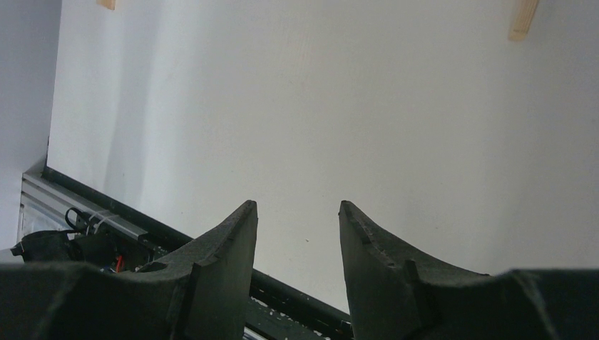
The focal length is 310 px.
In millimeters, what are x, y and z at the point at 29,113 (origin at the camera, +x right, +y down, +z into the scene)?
(-565, -117, 640)

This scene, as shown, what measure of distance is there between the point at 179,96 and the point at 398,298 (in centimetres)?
47.4

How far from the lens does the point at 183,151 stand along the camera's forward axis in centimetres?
47.0

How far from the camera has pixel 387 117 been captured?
0.340 metres

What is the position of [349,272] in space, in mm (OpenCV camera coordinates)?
(19, 39, 118)

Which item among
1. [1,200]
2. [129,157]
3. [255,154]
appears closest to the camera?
[255,154]

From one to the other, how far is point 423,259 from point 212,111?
1.339ft

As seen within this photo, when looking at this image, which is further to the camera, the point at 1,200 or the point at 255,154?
the point at 1,200

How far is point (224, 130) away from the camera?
436 millimetres

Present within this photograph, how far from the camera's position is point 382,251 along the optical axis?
0.087m

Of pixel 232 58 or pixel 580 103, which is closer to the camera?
pixel 580 103

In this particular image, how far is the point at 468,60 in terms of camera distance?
0.303 meters

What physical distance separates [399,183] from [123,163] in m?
0.457

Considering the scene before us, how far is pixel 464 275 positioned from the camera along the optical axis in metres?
0.069

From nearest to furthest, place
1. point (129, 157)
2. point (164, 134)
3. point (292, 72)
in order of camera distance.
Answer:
point (292, 72), point (164, 134), point (129, 157)

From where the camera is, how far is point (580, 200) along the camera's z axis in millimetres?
273

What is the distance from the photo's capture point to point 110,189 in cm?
54.9

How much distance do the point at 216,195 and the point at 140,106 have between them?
0.682 ft

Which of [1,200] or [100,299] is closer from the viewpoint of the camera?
[100,299]

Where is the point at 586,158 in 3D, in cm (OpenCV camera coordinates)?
(25.6, -1.1, 27.0)

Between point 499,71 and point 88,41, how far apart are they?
64.3 cm

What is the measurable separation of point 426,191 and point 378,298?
0.277 m

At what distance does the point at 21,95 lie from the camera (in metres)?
0.621
